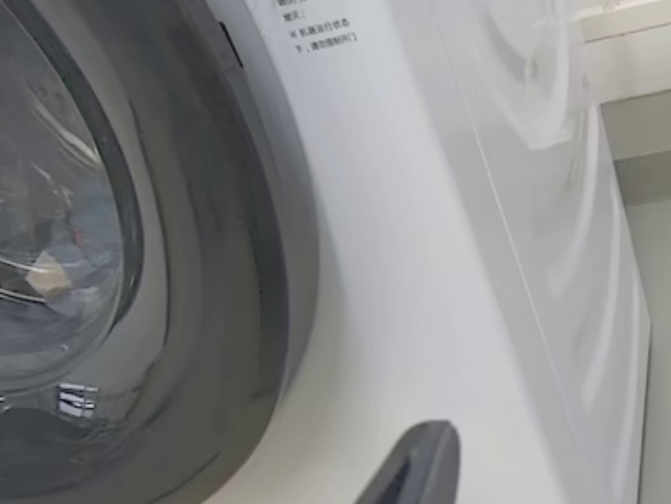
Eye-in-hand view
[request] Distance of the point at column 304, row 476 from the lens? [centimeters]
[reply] 53.3 centimeters
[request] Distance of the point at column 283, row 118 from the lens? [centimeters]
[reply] 40.4 centimeters
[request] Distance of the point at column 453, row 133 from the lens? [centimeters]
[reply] 41.3 centimeters
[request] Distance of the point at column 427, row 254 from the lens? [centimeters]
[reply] 42.3 centimeters
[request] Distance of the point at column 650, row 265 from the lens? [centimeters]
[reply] 100.0 centimeters
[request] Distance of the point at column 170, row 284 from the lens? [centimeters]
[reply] 44.4 centimeters
